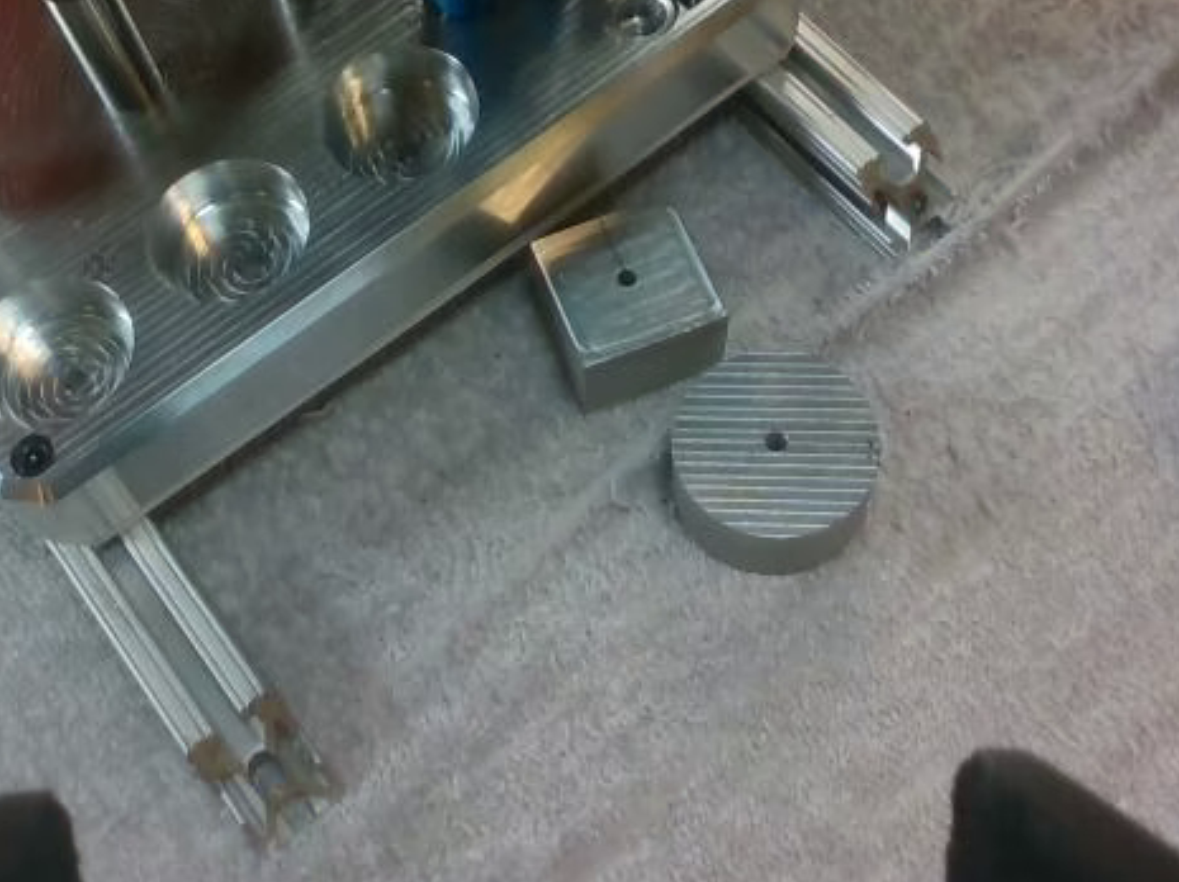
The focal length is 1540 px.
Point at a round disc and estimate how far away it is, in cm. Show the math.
Position in the image: (777, 462)
Endpoints: (773, 353), (773, 574)
Size in pixels = 574 - 353 = 221 px
Actual size ≈ 5.4 cm
Depth = focal length × actual size / size in pixels = 1540 × 5.4 / 221 = 37.6 cm
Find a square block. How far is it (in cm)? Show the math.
Position in the image: (630, 310)
Endpoints: (596, 218), (663, 386)
Size in pixels = √((663 - 596)² + (386 - 218)²) = 181 px
Actual size ≈ 4.7 cm
Depth = focal length × actual size / size in pixels = 1540 × 4.7 / 181 = 40.0 cm
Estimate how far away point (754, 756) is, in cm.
36.9
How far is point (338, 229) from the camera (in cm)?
38.0
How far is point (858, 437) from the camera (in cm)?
36.9
